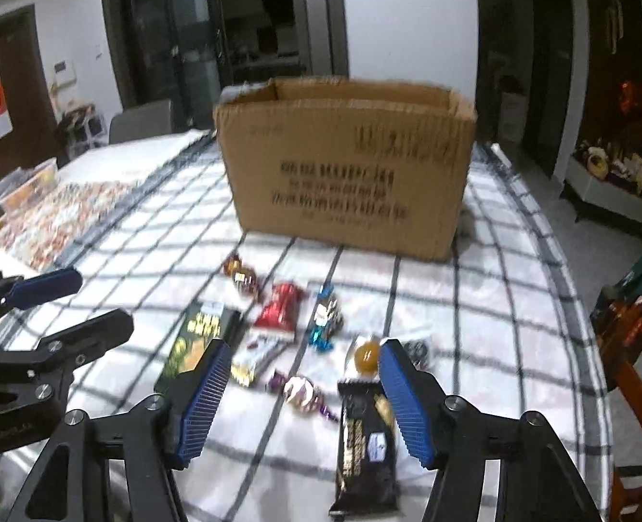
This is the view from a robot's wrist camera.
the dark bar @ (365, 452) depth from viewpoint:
151mm.
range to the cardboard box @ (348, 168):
244mm.
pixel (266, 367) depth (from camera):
211mm.
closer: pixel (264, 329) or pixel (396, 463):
Pixel (396, 463).
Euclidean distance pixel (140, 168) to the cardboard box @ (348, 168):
575mm.
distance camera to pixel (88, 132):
1521mm.
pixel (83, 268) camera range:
312mm.
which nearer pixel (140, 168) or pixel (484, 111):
Pixel (140, 168).
